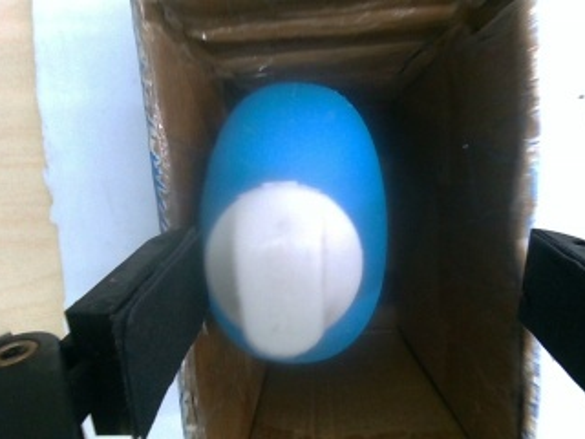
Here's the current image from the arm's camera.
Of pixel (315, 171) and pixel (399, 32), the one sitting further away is pixel (399, 32).
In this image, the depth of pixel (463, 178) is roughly one hundred forty-two millimetres.
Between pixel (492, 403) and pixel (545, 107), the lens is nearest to pixel (492, 403).
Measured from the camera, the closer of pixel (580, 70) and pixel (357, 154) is pixel (357, 154).
